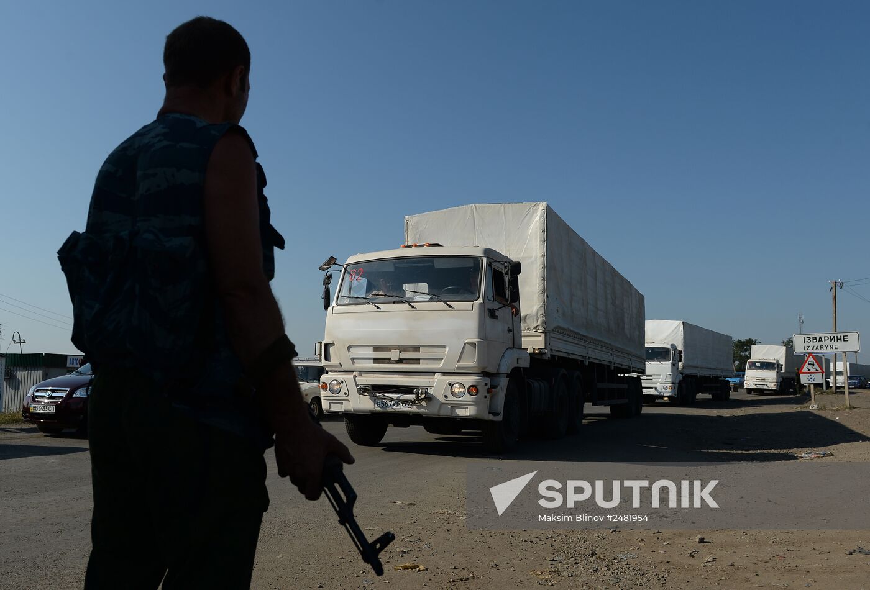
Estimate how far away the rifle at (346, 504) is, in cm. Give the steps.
Opposite edges: (330, 457), (381, 575)
Real size ≈ 30.9 cm
Apparent size = √((381 - 330)² + (575 - 457)²) = 129 px
Focal length ≈ 760 px
Depth = focal length · real size / apparent size = 760 · 30.9 / 129 = 182.0 cm
